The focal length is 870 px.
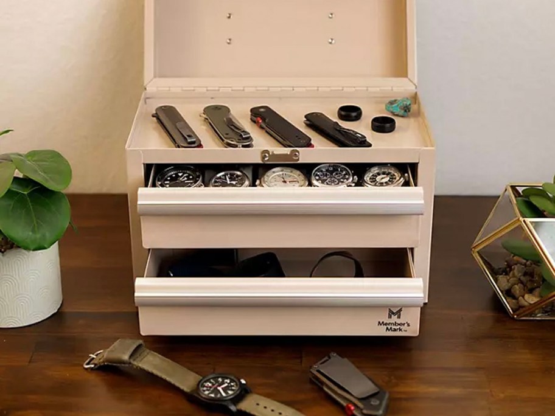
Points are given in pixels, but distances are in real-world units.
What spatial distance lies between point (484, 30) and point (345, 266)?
0.40 metres

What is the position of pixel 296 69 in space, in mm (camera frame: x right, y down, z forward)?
(24, -183, 1139)

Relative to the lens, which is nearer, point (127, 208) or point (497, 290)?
point (497, 290)

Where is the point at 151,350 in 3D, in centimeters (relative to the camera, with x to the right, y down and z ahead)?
(-14, 15, 93)

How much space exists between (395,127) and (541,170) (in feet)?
1.17

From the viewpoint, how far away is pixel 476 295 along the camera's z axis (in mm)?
1035

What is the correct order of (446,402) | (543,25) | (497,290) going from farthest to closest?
(543,25), (497,290), (446,402)

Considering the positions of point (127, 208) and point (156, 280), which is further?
point (127, 208)

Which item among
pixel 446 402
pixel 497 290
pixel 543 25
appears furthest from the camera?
pixel 543 25

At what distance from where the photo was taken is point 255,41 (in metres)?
1.14

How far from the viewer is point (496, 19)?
3.92 feet

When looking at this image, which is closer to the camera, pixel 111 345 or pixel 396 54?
pixel 111 345

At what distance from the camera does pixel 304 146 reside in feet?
3.16

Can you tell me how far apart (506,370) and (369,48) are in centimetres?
46

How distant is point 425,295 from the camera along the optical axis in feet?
3.34

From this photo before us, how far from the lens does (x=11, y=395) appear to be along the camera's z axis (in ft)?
2.84

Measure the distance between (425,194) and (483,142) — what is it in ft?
1.17

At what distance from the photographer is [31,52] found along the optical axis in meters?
1.22

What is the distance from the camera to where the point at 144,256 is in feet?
3.26

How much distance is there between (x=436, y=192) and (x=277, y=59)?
0.34 metres

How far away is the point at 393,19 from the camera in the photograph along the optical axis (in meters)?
1.14

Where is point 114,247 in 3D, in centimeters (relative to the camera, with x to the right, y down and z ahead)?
(-21, 5, 114)

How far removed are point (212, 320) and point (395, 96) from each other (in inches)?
15.4
